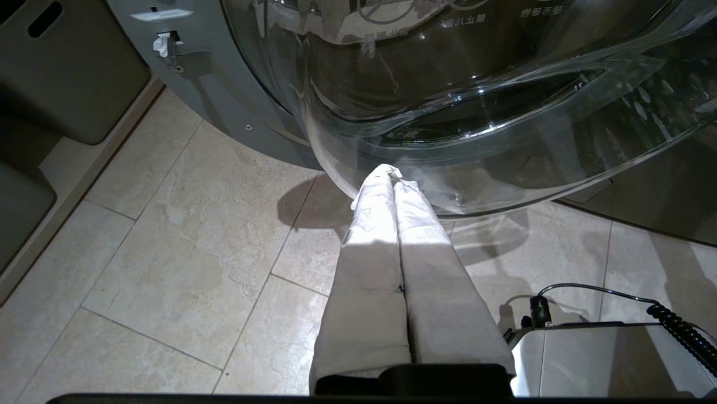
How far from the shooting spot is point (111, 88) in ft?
2.690

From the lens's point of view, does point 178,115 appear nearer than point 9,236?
No

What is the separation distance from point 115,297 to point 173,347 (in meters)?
0.171

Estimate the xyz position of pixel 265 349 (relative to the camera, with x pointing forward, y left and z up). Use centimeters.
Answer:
(71.9, 18.7, -28.1)

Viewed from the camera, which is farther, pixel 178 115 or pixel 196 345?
pixel 178 115

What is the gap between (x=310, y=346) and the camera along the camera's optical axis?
2.393 feet

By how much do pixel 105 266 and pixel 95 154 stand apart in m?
0.268

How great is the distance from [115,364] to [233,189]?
42.0cm

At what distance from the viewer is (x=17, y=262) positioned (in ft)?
2.455

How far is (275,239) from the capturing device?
2.645ft

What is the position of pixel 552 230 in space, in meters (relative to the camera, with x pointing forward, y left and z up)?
(0.818, -0.435, -0.052)

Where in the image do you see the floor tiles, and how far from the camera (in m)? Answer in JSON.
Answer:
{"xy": [168, 235], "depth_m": 0.808}

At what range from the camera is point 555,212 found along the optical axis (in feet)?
2.738

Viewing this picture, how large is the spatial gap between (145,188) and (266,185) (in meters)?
0.284

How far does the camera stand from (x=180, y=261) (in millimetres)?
786

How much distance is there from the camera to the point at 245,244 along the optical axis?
2.628 feet

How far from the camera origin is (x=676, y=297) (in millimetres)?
761
